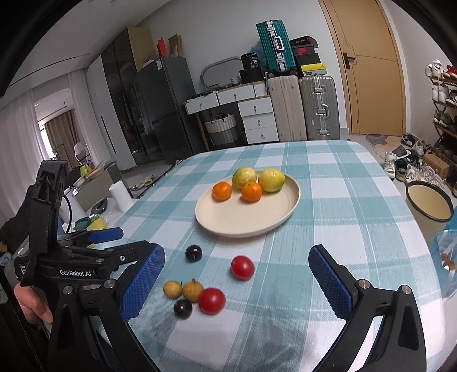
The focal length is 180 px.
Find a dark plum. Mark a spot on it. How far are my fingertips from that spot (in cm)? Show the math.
Where the fingertips would meet: pixel (238, 246), depth ≈ 12.9 cm
Dark plum: pixel (193, 252), depth ≈ 25.2 cm
Forward = object depth - fingertip depth = 25.2 - 12.9 = 12.3 cm
Right of the fingertips ≈ -6.6 cm
Down from the fingertips ≈ 4.6 cm
Total distance = √(forward² + right² + down²) = √(12.3² + (-6.6)² + 4.6²) = 14.7 cm
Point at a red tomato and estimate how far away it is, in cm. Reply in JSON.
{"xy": [242, 267], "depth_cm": 20.4}
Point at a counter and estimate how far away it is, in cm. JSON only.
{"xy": [357, 200], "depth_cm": 27.2}
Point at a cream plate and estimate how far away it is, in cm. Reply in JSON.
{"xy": [243, 220], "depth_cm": 31.1}
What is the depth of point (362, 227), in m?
0.221
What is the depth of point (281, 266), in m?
0.216
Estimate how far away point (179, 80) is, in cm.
176.2
